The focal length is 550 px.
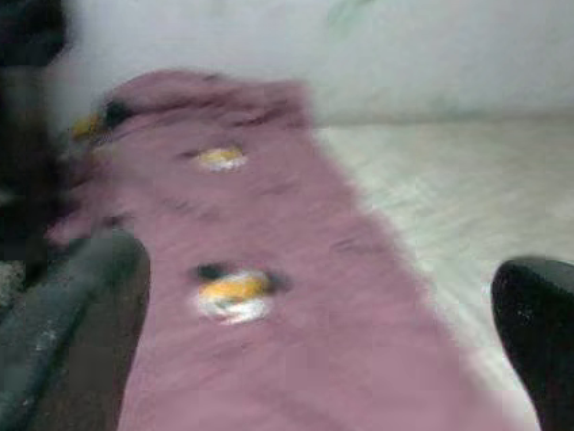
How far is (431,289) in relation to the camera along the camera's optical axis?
2.630 feet

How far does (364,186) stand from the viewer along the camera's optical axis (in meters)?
1.120

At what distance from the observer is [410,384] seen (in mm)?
582

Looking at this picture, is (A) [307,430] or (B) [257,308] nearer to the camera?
(A) [307,430]

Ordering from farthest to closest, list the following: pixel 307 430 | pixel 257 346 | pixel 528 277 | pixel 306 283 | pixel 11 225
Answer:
pixel 11 225
pixel 306 283
pixel 257 346
pixel 307 430
pixel 528 277

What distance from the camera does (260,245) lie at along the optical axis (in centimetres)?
84.1

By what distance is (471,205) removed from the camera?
105.5 cm

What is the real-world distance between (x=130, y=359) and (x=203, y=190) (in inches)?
35.73

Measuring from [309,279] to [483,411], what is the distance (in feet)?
0.976

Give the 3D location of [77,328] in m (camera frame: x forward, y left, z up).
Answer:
(0.068, 0.026, -0.014)

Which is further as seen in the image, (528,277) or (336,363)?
(336,363)

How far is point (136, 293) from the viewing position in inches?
3.74

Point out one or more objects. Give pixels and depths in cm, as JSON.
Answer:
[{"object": "blanket", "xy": [301, 361], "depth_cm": 62.1}]

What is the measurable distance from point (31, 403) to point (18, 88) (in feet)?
3.455

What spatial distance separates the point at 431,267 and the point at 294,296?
247mm

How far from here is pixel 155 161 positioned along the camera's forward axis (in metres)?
1.091

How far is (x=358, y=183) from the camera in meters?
1.126

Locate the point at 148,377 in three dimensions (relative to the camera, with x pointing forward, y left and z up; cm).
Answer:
(59.8, 15.3, -17.8)
